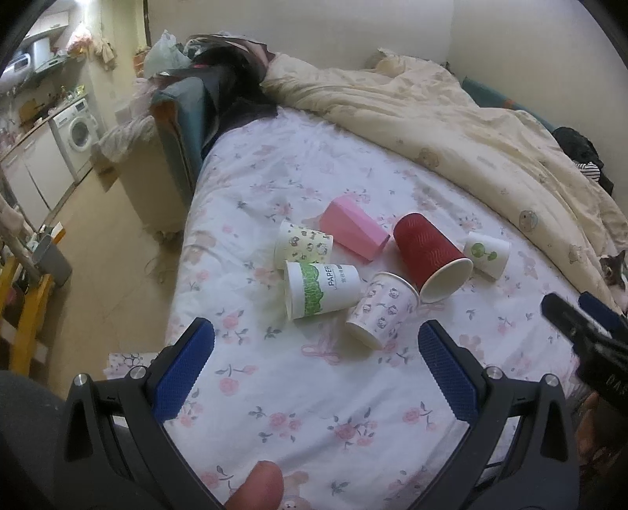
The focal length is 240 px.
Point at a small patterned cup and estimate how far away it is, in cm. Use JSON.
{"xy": [302, 244], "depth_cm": 30.1}
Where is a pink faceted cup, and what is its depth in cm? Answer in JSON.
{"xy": [353, 230], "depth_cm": 33.8}
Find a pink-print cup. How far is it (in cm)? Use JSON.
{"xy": [382, 309], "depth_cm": 24.5}
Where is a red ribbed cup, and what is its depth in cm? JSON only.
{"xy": [427, 251], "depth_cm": 29.1}
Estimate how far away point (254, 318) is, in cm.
28.6
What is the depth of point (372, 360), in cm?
26.1
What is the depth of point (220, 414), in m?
0.191
